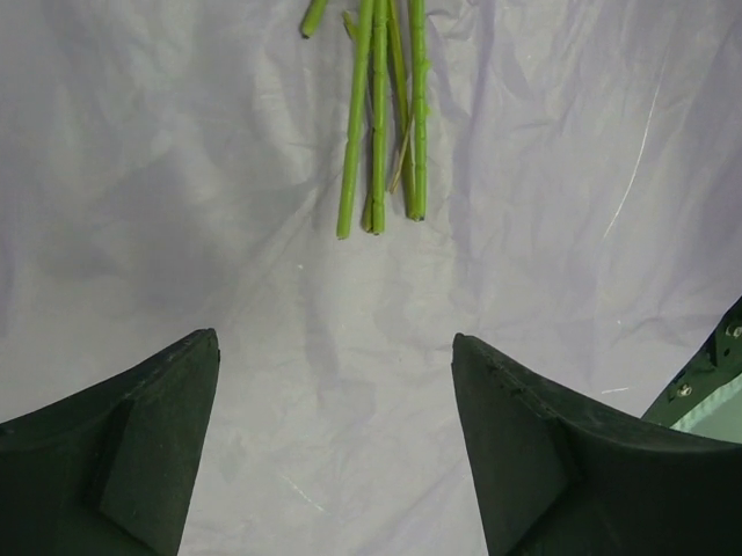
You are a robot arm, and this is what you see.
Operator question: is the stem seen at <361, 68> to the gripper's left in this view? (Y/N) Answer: N
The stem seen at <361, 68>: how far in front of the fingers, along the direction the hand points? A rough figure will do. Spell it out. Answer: eleven centimetres
